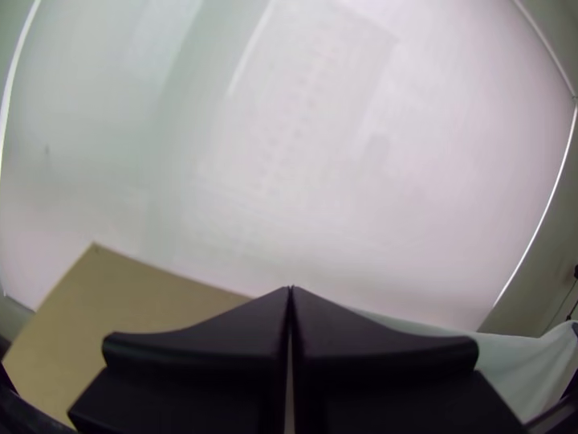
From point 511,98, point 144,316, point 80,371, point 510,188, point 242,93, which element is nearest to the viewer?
point 80,371

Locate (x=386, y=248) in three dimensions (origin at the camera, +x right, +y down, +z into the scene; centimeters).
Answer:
(26.2, 8.5, 71.4)

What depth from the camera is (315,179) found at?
613mm

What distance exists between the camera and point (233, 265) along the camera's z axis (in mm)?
650

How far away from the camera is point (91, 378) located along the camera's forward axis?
0.890ft

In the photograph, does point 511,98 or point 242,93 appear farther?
point 511,98

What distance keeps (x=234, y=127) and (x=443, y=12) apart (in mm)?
612

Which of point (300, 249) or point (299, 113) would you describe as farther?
point (300, 249)

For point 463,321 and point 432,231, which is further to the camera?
point 463,321

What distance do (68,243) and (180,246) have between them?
319 mm

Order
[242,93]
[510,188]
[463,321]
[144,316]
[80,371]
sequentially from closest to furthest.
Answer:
1. [80,371]
2. [144,316]
3. [242,93]
4. [510,188]
5. [463,321]

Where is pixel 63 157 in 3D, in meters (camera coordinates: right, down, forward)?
(-0.526, -0.140, 0.479)

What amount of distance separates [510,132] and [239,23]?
84.2 centimetres

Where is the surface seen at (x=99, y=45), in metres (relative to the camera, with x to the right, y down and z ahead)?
(-0.406, -0.371, 0.405)

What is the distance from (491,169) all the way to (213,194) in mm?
806

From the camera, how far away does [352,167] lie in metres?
0.62

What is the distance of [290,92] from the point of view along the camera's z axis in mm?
530

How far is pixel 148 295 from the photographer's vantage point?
49.7cm

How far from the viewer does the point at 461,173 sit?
26.38 inches

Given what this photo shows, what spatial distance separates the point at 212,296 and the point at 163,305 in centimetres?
12.5

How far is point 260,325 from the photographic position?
60 millimetres

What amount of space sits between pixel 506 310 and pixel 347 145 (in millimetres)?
1208

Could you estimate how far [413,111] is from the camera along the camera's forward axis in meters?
0.58
